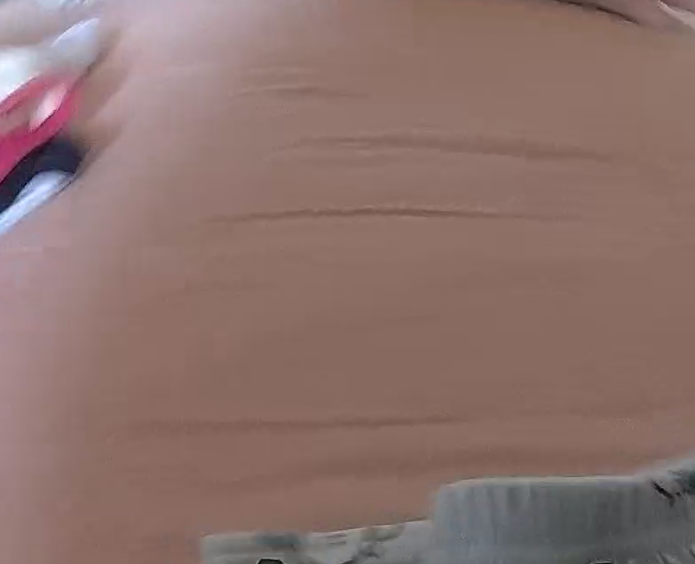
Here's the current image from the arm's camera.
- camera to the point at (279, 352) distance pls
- 17.3 centimetres
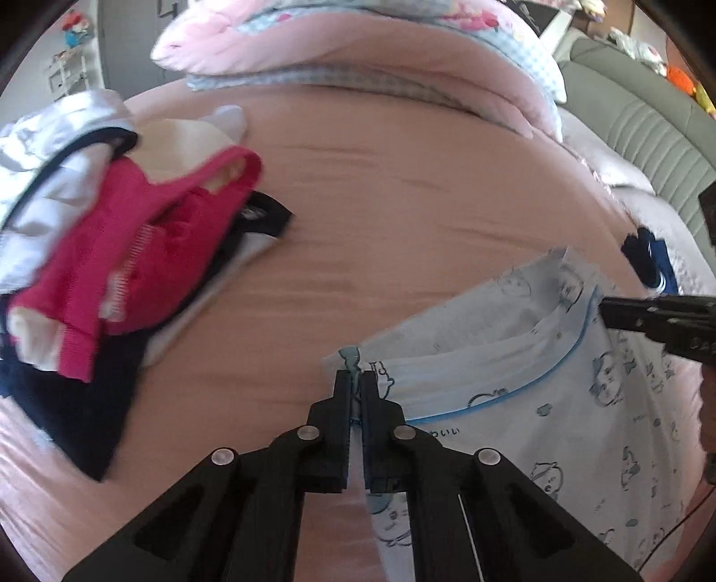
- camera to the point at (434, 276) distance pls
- 18.6 centimetres
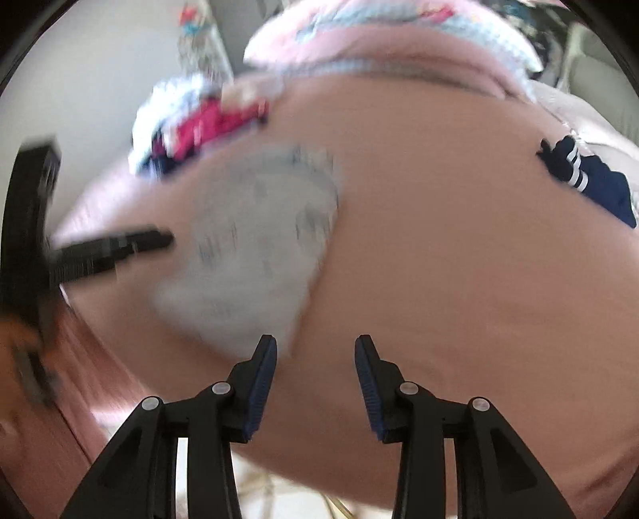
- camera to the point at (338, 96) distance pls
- 44.2 centimetres
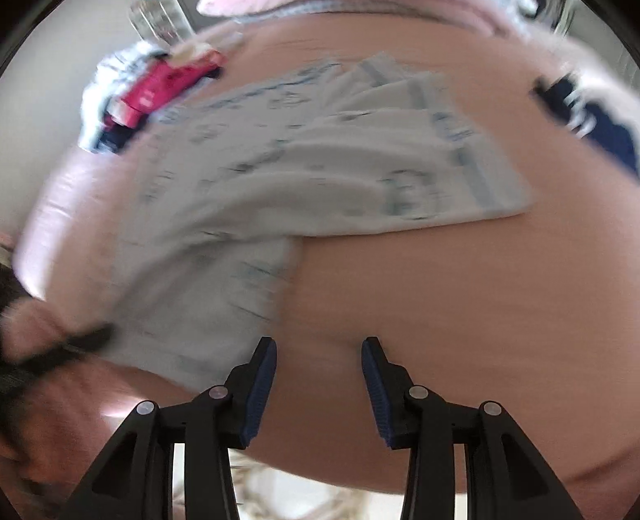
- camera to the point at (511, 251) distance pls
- 10.8 centimetres
